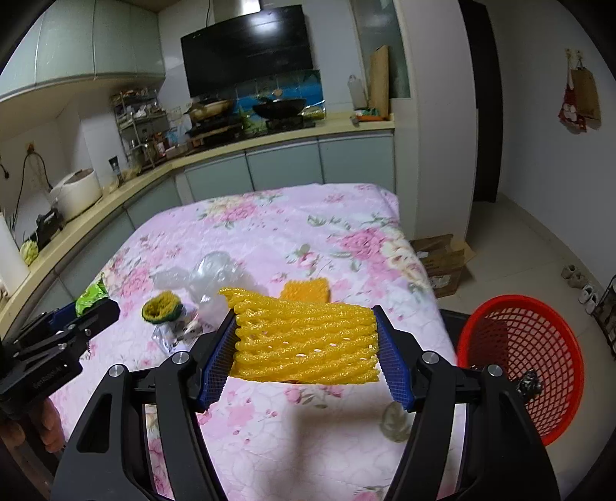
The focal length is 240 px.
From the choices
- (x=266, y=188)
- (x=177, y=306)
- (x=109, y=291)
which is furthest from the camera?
(x=266, y=188)

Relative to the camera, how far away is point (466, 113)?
0.679m

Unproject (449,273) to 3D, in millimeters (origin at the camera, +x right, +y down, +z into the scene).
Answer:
(661, 93, 950)

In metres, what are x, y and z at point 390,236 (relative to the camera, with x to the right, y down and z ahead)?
(0.129, -0.026, 0.345)

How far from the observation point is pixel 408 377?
0.214 ft

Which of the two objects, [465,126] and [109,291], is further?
[465,126]

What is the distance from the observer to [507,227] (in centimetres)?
137.3

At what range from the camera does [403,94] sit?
0.786m

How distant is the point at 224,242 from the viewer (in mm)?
410

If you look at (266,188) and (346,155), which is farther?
(266,188)

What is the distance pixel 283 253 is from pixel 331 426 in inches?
9.91

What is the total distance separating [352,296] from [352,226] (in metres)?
0.164

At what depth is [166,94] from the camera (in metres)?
1.232

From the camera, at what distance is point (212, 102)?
109.6 centimetres

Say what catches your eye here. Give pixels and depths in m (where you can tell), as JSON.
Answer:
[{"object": "small clear wrapper", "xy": [175, 335]}, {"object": "red mesh basket", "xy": [520, 358]}, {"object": "cardboard box", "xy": [443, 259], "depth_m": 0.916}, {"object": "dark scrap", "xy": [529, 381]}, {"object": "green packet", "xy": [90, 295]}, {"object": "yellow-green ring net", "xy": [162, 306]}]

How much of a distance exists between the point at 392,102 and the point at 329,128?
13.42 inches

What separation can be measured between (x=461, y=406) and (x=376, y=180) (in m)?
1.159

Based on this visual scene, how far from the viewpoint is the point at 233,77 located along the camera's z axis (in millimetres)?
1170
